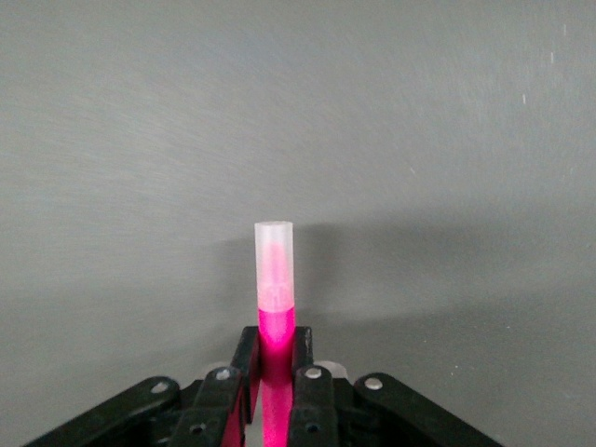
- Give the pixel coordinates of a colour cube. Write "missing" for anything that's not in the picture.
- missing
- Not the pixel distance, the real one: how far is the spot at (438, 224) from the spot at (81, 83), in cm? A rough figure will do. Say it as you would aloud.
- nineteen centimetres
